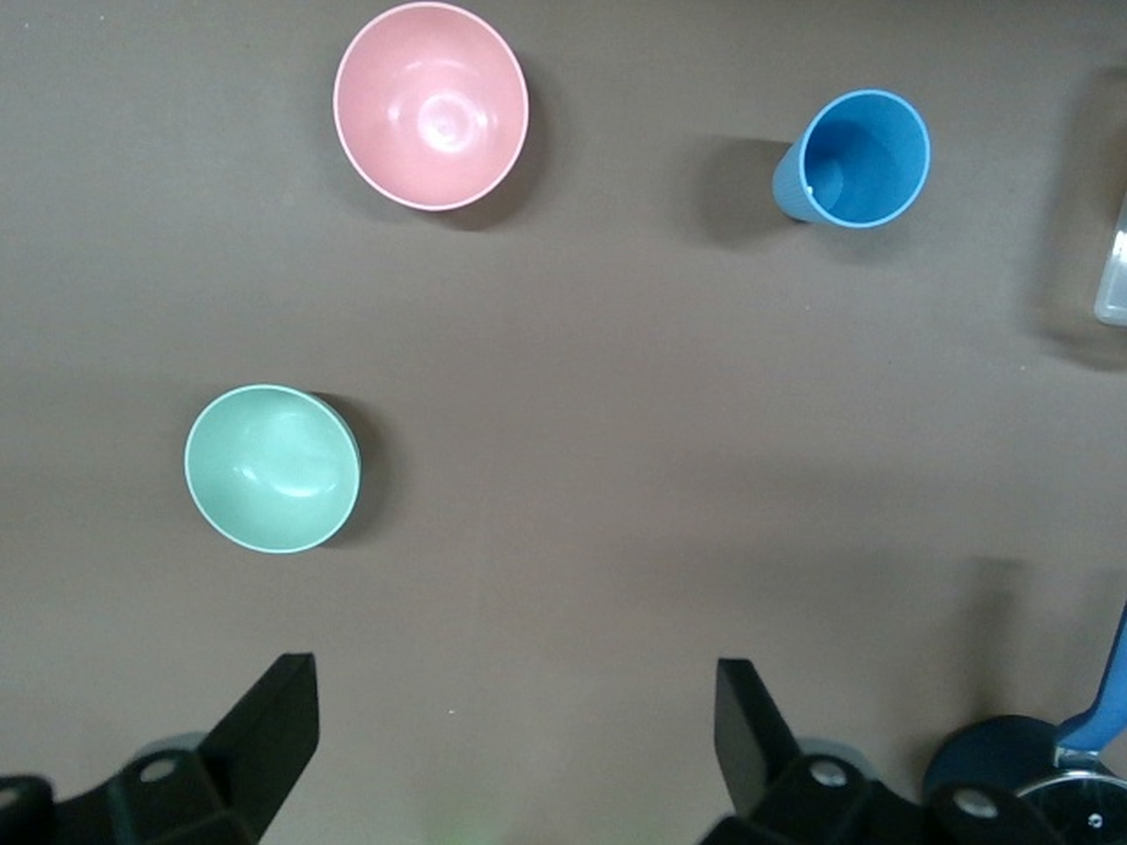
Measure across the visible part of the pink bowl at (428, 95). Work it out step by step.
Physical span ≈ 13.5 cm
Opposite edges: (335, 106), (527, 106)
Apparent span = 527 - 335 = 192 px
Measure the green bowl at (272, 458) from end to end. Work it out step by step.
Physical span ≈ 13.2 cm
Opposite edges: (185, 468), (360, 468)
Apparent span = 360 - 185 = 175 px
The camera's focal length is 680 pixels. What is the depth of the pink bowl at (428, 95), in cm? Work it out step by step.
Distance from the camera = focal length × physical span / apparent span = 680 × 13.5 / 192 = 47.8 cm
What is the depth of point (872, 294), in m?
0.550
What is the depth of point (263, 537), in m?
0.551
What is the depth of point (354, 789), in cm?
64.6
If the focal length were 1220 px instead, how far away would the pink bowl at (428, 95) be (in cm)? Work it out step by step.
Distance from the camera = focal length × physical span / apparent span = 1220 × 13.5 / 192 = 85.8 cm
